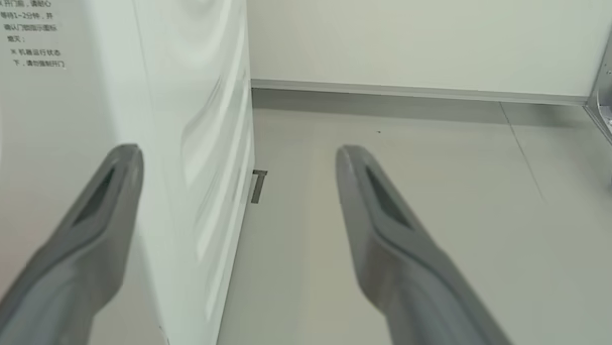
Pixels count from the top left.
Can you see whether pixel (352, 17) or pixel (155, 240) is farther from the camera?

Pixel (352, 17) sits farther back.

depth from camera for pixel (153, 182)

I'd say 12.2 inches.

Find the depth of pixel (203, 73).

About 17.2 inches.

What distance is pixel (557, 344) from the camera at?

Looks like 23.7 inches.

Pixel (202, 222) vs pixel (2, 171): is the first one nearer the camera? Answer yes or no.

No.

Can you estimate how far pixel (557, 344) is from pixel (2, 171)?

About 23.3 inches apart.

